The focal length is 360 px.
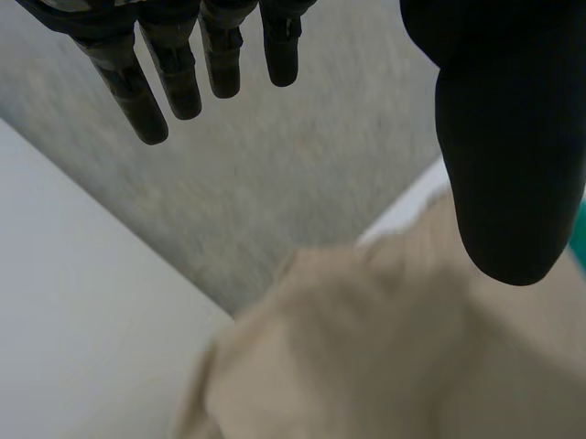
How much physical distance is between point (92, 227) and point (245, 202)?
20.5 centimetres

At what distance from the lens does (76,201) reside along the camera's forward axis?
18.55 inches

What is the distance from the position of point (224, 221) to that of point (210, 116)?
0.491ft

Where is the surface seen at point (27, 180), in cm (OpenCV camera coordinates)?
(-33.5, -5.3, 44.7)

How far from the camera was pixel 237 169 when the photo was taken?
20.24 inches

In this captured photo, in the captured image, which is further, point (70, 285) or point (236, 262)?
point (236, 262)

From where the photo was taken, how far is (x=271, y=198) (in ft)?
1.73

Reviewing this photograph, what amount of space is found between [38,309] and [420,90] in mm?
552

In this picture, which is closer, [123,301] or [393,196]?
[123,301]

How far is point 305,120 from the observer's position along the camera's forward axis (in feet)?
1.68

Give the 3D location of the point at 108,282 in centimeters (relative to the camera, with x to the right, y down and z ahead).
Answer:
(-22.7, 7.3, 43.8)

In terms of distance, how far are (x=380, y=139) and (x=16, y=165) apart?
486 millimetres

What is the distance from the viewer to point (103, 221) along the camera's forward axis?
0.48m

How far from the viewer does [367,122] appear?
0.52 m

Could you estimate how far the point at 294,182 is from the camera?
52.6cm

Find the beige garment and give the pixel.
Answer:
(385, 358)

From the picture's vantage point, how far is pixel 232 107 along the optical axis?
49.6 cm
